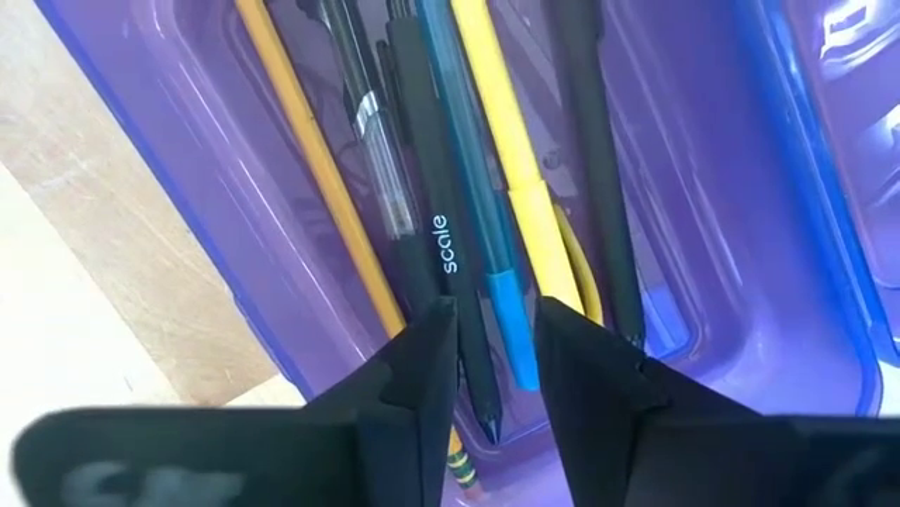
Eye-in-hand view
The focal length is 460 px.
[request] Imagine arms parked at each side of the frame. Which arm, left or right, would need to stretch less to reach the box among yellow pencils near <731, 268>?
1: right
2: left
[reply] 1
[request] If this photo were flipped top to bottom, would the box among yellow pencils near <731, 268> appear to the left or right of the black pen near <422, 241>?
1: right
2: left
[reply] 1
